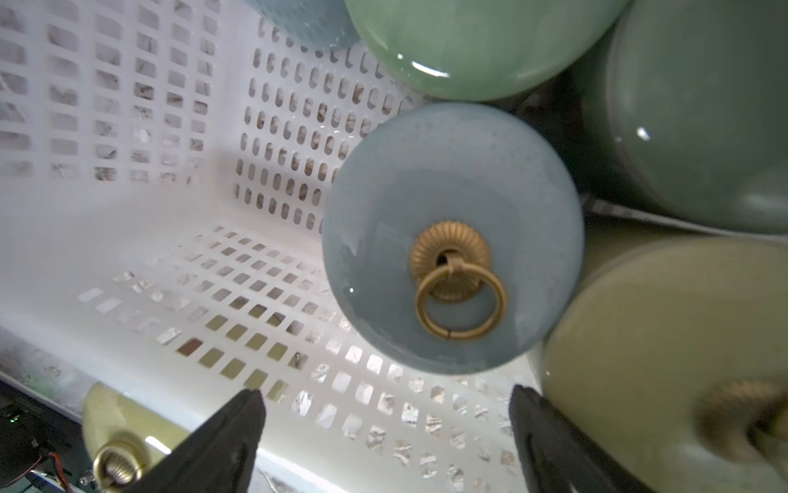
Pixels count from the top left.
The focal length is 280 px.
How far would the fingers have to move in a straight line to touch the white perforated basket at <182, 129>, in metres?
Around 0.173 m
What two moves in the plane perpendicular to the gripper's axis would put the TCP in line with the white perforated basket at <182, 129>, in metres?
Left: 0.118 m, up: 0.073 m
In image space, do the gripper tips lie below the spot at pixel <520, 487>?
No
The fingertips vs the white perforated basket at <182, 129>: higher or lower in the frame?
Lower
